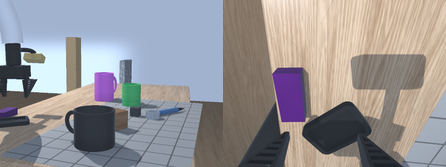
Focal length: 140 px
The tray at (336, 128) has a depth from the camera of 0.215 metres.
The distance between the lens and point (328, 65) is 0.171 metres.
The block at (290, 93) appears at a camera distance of 0.162 metres.
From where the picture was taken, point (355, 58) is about 0.170 metres away.
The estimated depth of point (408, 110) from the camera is 0.211 metres.
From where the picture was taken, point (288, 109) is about 0.172 metres away.
